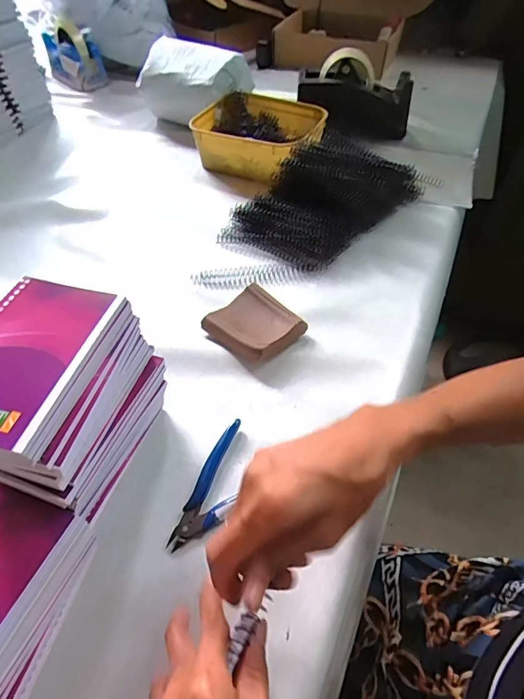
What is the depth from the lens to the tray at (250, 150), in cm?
70.2
